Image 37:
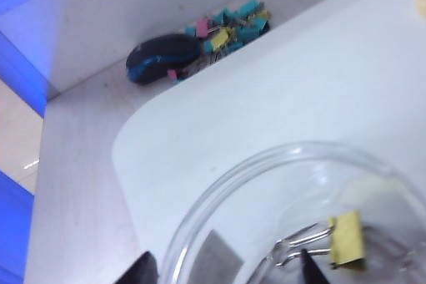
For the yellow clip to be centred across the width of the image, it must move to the left.
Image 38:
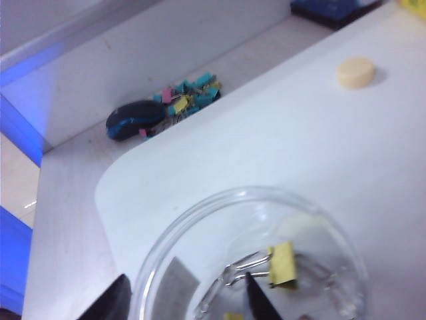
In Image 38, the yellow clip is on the right.
